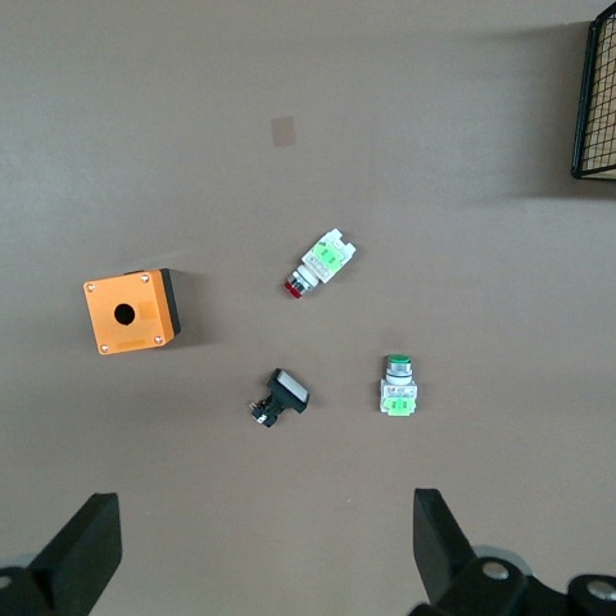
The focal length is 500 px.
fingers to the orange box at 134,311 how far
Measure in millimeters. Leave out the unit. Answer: 391
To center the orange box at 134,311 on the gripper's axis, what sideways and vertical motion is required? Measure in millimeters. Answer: 164 to the left, then 34 up
